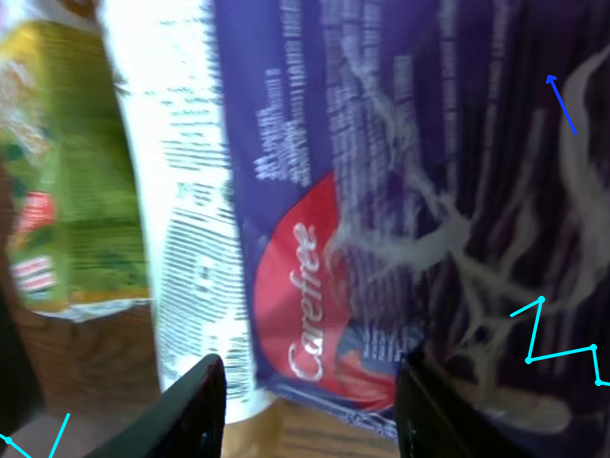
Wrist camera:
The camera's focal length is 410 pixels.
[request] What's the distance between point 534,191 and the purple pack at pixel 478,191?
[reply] 1 centimetre.
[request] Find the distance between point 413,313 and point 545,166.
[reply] 4 centimetres.
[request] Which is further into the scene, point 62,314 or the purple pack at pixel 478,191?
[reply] Point 62,314.
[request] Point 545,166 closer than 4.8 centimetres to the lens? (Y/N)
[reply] N.
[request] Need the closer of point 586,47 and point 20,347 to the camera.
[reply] Point 586,47.
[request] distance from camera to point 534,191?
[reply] 7 centimetres.
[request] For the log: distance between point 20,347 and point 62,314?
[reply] 24 centimetres.
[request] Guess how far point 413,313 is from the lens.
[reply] 9 centimetres.
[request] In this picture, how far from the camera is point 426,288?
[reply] 9 centimetres.
